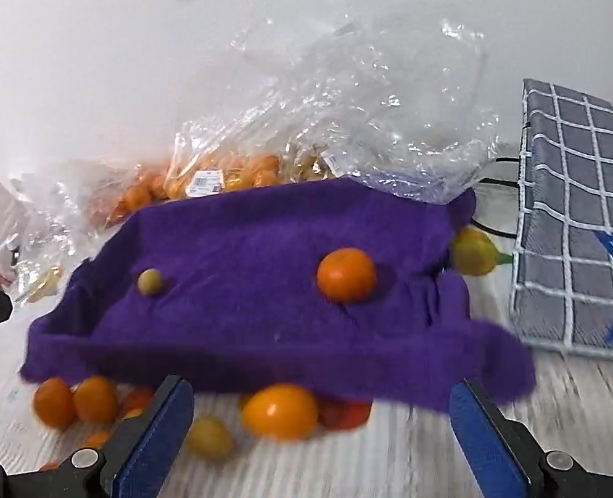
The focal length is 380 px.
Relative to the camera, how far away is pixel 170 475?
185mm

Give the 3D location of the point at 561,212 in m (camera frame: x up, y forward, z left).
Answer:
(0.033, 0.254, -0.203)

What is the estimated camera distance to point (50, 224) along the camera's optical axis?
0.437 meters

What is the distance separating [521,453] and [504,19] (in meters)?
0.522

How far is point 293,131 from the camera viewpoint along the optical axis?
44.7cm

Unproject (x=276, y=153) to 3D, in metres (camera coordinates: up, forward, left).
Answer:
(0.119, 0.464, 0.038)

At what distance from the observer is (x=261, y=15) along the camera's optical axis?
0.444 m

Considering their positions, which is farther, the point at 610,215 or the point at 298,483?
the point at 610,215

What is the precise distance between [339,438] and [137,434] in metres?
0.139

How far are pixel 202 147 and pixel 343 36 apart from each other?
236 millimetres

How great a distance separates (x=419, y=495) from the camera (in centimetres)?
15.0

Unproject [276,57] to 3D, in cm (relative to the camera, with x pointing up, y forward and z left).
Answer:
(25.0, 44.8, 4.0)

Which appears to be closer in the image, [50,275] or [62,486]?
[62,486]

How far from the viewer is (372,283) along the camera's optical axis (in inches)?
10.25

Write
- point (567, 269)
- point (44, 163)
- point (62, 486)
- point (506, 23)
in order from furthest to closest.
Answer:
point (44, 163), point (506, 23), point (567, 269), point (62, 486)

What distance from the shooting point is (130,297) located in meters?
0.334

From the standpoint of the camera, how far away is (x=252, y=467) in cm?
18.3

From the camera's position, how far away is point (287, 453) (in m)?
0.187

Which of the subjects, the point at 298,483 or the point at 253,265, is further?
the point at 253,265

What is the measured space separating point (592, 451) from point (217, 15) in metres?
0.602

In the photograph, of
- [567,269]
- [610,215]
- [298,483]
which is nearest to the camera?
[298,483]

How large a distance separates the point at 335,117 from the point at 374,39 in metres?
0.128

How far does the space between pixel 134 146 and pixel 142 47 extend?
17.4 centimetres
